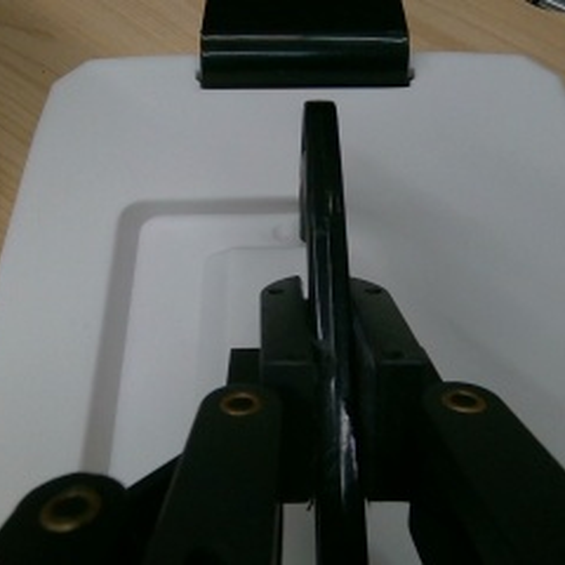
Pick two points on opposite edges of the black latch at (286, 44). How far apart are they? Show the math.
Real size ≈ 7.5 cm
Opposite edges: (201, 44), (408, 44)
Size in pixels = 408 - 201 = 207 px
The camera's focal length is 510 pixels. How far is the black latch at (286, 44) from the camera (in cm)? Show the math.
Depth = focal length · real size / size in pixels = 510 · 7.5 / 207 = 18.5 cm
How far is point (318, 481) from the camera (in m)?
0.078
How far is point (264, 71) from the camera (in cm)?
19.1
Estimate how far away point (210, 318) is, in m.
0.171
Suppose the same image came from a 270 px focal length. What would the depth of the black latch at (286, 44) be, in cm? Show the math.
Depth = focal length · real size / size in pixels = 270 · 7.5 / 207 = 9.8 cm
